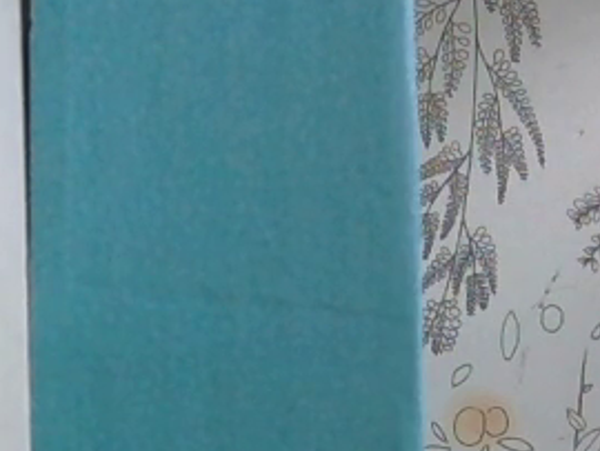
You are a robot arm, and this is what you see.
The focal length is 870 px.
Query: Estimate depth: the spot at pixel <558, 181>.
Result: 0.21 meters
Query: Estimate depth: the spot at pixel <256, 194>.
Result: 0.06 meters
Query: Estimate depth: the spot at pixel <521, 427>.
Result: 0.20 meters
